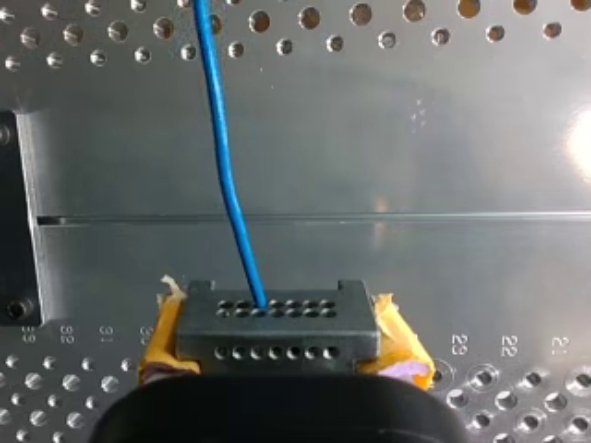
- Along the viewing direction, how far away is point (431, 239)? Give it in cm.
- 23.4 cm
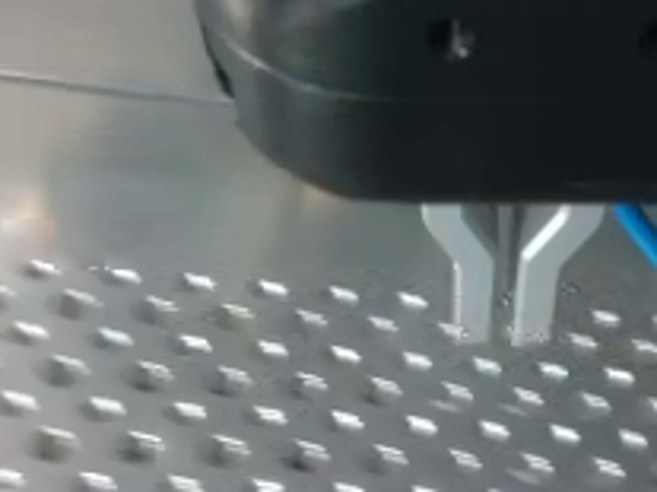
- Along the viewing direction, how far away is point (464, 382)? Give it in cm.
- 26.4 cm
